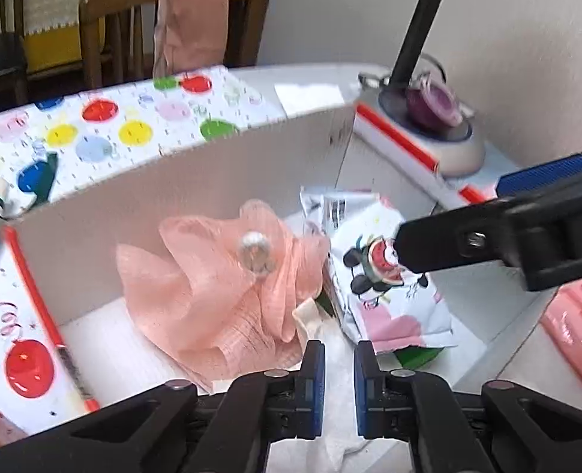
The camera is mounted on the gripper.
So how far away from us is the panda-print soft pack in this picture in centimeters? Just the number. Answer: 27.7
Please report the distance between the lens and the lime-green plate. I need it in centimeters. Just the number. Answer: can't see any lime-green plate
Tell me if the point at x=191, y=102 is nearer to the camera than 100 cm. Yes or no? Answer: yes
